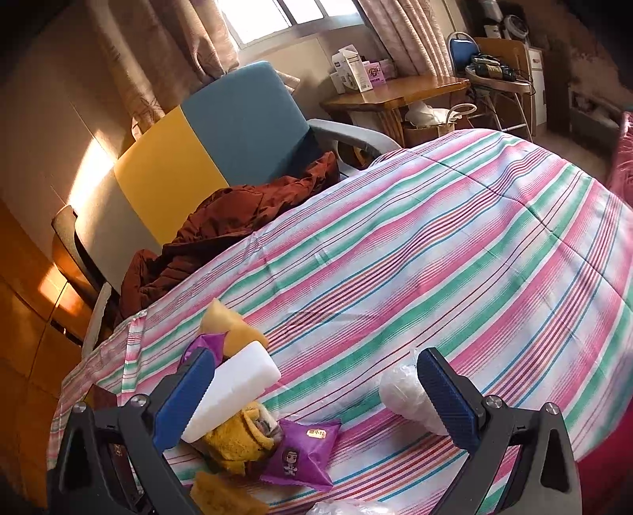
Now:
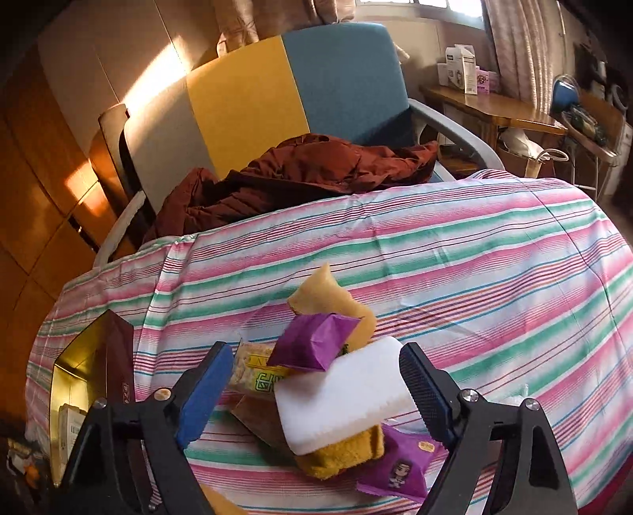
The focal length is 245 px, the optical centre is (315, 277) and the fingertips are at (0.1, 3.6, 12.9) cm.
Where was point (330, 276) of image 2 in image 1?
[220, 308]
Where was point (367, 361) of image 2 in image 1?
[229, 364]
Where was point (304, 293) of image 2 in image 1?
[201, 328]
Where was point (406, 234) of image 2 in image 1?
[292, 250]
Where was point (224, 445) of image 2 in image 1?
[183, 464]
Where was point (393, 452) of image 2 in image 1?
[283, 442]
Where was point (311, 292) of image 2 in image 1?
[206, 325]
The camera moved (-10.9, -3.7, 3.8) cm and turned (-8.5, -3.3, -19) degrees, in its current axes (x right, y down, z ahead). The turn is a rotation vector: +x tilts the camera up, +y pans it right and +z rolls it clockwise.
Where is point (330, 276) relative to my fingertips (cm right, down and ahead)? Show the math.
Match in image 1: (220, 308)
Lens distortion: too large to triangulate
Depth by eye ≈ 22.6 cm
Right of the camera = (x - centre x) × depth / focal length = (330 - 315) × 22.6 / 245 = 1.4 cm
Down from the camera = (y - centre y) × depth / focal length = (276 - 277) × 22.6 / 245 = -0.1 cm
Offset = (right, down, depth) - fingertips = (1.4, -0.1, 22.6) - (0.1, 3.6, 12.9) = (1.3, -3.7, 9.7) cm
If I closed now, would that point be between the fingertips? no
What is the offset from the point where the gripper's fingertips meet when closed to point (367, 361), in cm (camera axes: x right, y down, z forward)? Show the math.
Match in image 1: (229, 364)
Lens distortion: too large to triangulate
Depth by eye ≈ 15.4 cm
Right of the camera ≈ 3.5 cm
Down from the camera ≈ 5.6 cm
Offset = (right, down, depth) - fingertips = (3.5, 5.6, 15.4) - (0.1, 3.6, 12.9) = (3.4, 2.0, 2.5) cm
If I closed now, would that point be between the fingertips? no
